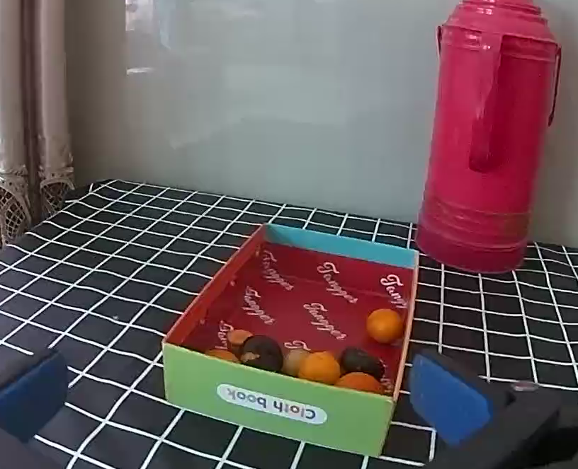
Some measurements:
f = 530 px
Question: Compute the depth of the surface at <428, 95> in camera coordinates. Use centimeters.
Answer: 69.7 cm

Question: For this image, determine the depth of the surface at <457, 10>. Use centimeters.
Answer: 55.0 cm

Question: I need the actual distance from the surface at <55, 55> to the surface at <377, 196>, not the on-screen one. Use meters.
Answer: 0.534 m

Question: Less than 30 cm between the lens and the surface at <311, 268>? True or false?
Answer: False

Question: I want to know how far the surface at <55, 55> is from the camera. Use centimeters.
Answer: 72.5 cm

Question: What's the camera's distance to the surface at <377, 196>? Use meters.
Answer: 0.765 m

